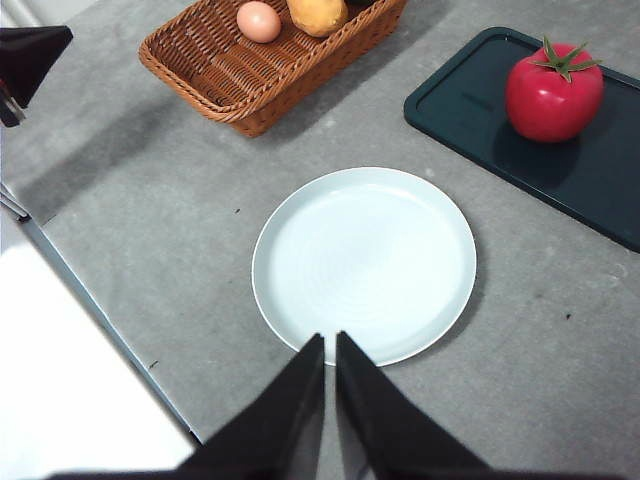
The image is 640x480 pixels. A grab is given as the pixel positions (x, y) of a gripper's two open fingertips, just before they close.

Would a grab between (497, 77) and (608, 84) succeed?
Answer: Yes

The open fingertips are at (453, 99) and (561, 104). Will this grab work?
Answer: No

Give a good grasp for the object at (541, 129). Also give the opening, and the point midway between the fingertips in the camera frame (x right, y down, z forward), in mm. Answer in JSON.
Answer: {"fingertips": [[496, 87], [609, 105]], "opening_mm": 90, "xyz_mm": [190, -122, 385]}

